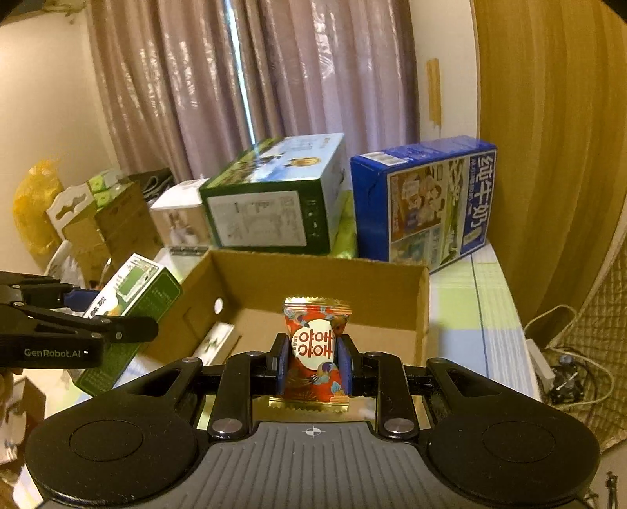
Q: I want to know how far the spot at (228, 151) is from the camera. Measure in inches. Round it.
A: It's about 57in away.
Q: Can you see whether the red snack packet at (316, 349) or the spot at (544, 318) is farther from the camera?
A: The spot at (544, 318) is further away.
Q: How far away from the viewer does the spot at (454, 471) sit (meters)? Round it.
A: The spot at (454, 471) sits about 0.04m away.
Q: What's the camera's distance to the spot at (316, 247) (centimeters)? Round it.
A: The depth is 45cm.
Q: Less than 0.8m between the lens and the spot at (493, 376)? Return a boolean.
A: true
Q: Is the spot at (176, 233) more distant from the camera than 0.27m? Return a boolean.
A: true
